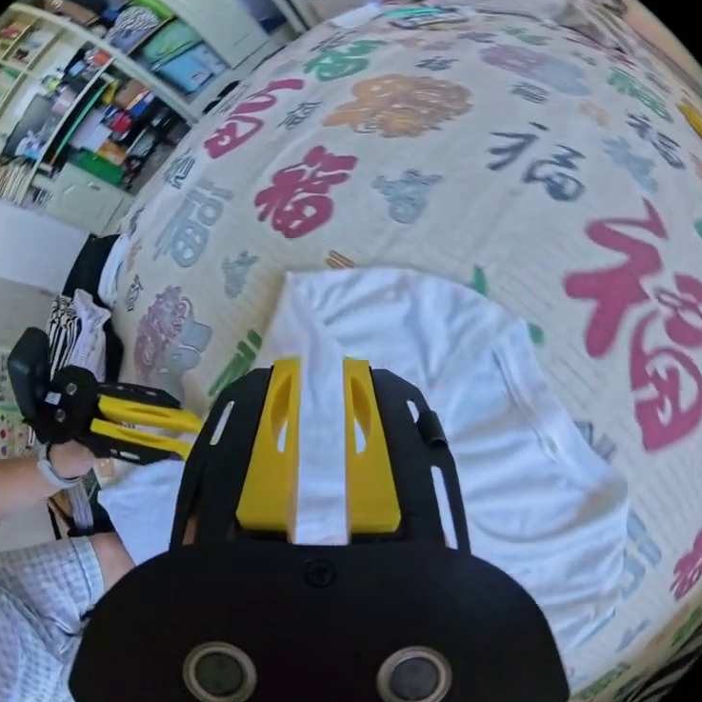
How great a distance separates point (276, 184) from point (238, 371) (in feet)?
0.836

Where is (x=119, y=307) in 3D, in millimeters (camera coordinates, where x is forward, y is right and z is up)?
(416, -472, 99)

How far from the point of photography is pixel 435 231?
23.4 centimetres

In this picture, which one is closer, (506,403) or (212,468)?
(212,468)

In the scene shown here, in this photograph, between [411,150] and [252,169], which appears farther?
[252,169]

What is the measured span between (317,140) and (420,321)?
30.0 centimetres

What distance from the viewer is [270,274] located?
0.291 m

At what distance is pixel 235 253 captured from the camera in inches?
12.53

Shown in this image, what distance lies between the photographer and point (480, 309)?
19.8 cm

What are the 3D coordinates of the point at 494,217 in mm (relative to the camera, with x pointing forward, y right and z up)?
(217, 137, 125)

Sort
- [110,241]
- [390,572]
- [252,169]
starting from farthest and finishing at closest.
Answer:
[110,241]
[252,169]
[390,572]

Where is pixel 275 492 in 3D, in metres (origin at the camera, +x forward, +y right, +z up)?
(0.061, -0.019, -0.037)

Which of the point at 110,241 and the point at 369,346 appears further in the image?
the point at 110,241

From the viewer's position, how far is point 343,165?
0.933 feet

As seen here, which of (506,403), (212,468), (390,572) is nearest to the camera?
(390,572)

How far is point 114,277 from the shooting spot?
44.0 centimetres

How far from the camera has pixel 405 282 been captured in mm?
231

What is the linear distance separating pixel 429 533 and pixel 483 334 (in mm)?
173

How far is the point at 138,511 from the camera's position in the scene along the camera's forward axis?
325mm

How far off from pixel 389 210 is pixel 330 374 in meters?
0.176

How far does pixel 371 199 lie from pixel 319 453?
26.3cm

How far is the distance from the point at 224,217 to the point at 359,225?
0.221 metres

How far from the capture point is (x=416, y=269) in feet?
0.770
